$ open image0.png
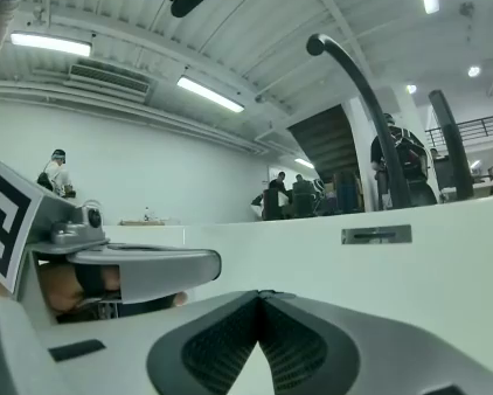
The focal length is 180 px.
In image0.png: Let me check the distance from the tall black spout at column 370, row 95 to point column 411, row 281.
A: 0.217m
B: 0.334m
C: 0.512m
B
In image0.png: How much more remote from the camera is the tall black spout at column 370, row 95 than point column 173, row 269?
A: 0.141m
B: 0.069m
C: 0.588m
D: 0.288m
A
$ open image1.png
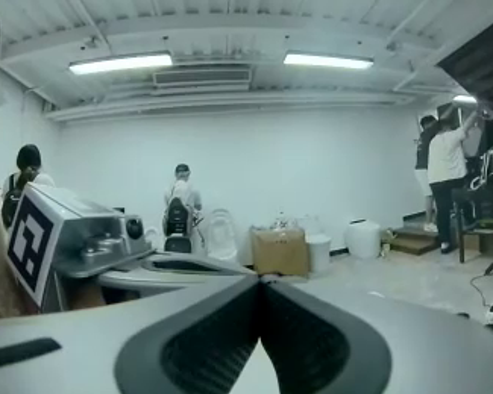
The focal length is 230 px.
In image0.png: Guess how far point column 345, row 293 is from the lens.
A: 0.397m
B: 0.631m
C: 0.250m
C
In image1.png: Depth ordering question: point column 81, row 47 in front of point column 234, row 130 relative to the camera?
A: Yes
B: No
A
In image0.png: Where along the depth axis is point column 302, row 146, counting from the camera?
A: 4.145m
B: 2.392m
A
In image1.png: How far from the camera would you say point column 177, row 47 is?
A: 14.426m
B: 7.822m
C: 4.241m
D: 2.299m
D
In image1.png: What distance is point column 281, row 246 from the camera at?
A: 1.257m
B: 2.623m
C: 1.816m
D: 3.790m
B
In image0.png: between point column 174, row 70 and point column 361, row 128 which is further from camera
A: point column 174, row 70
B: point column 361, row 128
B
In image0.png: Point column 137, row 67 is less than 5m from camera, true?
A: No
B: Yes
B
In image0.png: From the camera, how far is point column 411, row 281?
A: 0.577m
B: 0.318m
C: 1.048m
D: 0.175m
D
